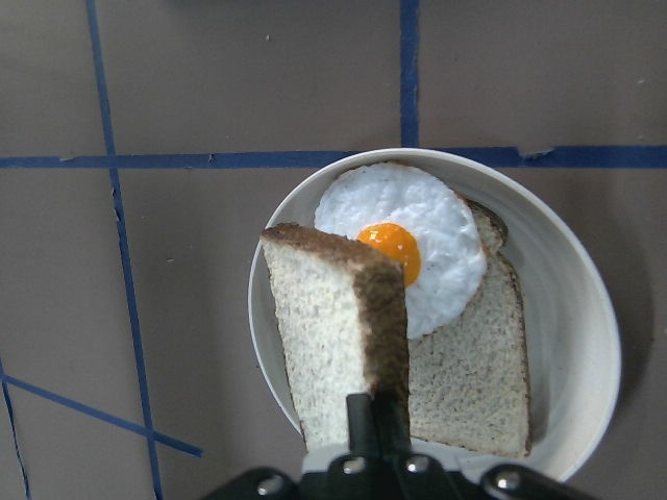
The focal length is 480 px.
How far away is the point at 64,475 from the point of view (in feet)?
1.711

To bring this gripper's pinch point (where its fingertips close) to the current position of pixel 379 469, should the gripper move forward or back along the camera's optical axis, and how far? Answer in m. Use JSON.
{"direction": "back", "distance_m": 0.045}

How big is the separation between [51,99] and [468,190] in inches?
13.51

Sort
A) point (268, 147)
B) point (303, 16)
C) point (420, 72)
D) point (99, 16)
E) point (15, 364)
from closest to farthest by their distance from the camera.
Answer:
point (420, 72), point (303, 16), point (268, 147), point (99, 16), point (15, 364)

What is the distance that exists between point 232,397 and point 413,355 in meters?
0.167

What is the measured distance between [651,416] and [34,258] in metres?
0.491

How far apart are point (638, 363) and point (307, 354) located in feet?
0.523

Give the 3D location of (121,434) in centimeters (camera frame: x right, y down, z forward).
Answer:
(-19.9, 17.2, 44.9)

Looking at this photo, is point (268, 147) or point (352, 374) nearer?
point (352, 374)

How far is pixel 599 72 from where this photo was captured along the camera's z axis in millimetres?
209

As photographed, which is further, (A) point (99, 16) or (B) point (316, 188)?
(A) point (99, 16)

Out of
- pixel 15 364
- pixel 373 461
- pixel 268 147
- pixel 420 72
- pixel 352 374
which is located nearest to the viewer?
pixel 373 461

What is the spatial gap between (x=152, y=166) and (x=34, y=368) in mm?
296

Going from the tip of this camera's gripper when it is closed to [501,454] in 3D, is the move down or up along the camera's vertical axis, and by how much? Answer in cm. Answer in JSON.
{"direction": "down", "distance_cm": 4.7}

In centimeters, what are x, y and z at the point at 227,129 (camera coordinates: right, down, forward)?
(-6.9, -7.7, 31.1)

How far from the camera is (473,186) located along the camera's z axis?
237 mm

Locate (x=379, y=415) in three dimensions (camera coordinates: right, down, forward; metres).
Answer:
(0.013, 0.048, 0.142)

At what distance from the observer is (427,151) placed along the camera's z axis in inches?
8.86

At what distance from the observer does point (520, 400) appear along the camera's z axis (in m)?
0.238

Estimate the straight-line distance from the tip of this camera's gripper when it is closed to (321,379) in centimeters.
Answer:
2.5

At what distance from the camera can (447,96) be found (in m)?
0.242

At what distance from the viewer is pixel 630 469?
9.36 inches

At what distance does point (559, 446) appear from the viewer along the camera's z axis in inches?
9.27

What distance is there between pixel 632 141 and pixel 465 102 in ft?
0.247

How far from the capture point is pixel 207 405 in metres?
0.381

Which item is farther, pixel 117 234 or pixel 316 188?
pixel 117 234

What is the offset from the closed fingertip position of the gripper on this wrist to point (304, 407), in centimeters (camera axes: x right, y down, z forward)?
(-2.4, 0.3, 2.7)
